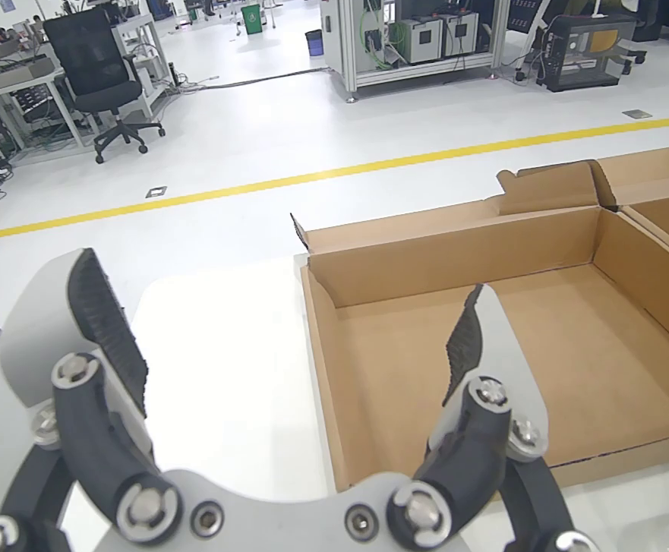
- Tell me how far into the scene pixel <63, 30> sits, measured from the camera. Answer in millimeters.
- about 2303 mm
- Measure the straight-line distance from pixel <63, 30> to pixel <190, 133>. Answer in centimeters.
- about 117.3 cm
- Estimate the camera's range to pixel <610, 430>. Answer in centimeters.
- about 29.3 cm
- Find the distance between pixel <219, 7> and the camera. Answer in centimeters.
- about 598.6 cm
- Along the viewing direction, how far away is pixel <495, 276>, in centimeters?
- about 41.7 cm
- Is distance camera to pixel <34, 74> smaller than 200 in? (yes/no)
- yes
